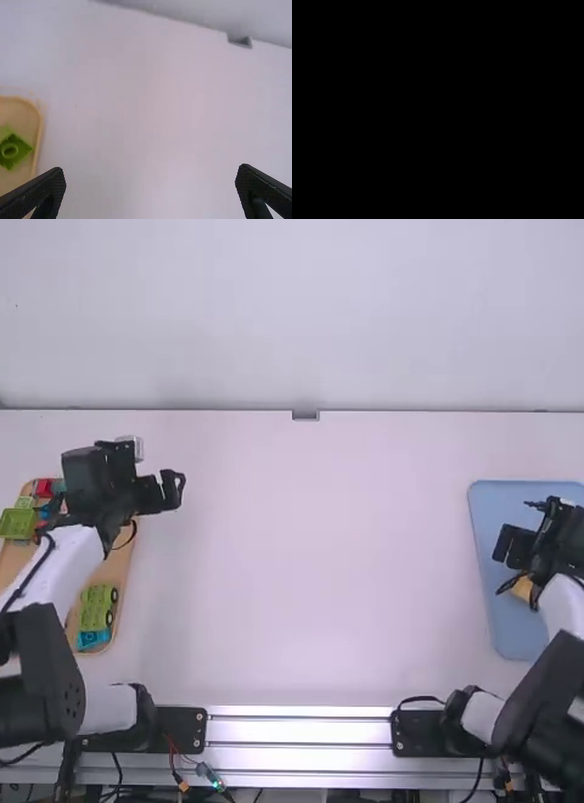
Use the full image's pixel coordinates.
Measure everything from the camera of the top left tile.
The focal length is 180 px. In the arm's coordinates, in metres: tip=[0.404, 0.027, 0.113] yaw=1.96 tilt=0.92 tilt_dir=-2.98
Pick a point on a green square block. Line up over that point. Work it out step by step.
Green square block: at (13, 151)
Where the gripper would land: (117, 186)
Gap right in the picture ≈ -0.118 m
Gap up in the picture ≈ 0.033 m
Picture right, in the arm's axes = (cos(yaw), sin(yaw)) = (cos(1.96), sin(1.96)) = (-0.379, 0.925)
Picture up, in the arm's axes = (-sin(yaw), cos(yaw)) = (-0.925, -0.379)
Move = gap right × picture right + gap up × picture up = -0.118 × (-0.379, 0.925) + 0.033 × (-0.925, -0.379) = (0.014, -0.122) m
Goal = tip + move = (0.404, 0.027) + (0.014, -0.122) = (0.418, -0.095) m
Length of the move = √(0.014² + (-0.122)²) = 0.123 m
Lined up to begin with (within 0.02 m)? 0.123 ≥ 0.02, so no
